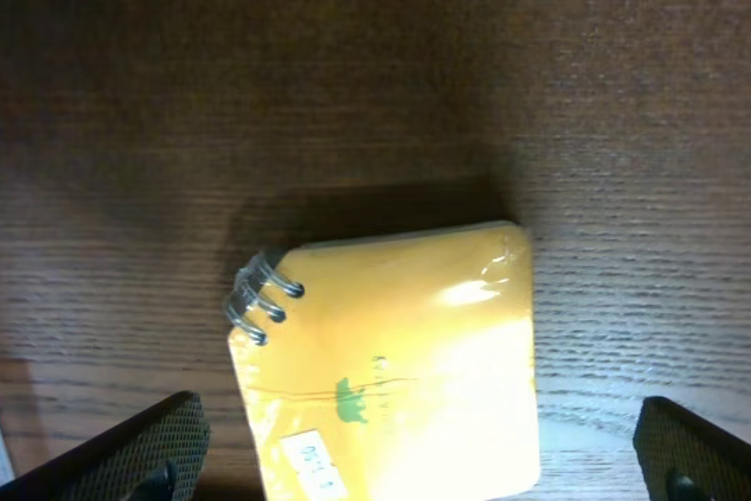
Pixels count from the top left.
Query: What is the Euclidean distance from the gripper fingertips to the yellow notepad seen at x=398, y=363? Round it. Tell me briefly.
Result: The distance from the fingertips to the yellow notepad seen at x=398, y=363 is 2 cm.
